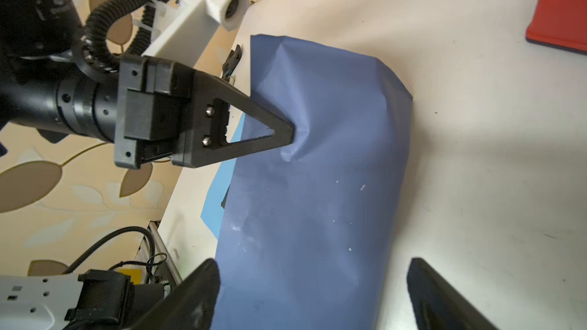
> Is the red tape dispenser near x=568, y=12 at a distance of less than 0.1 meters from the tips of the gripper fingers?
No
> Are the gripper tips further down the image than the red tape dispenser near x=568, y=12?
Yes
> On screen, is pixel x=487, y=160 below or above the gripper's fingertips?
Above
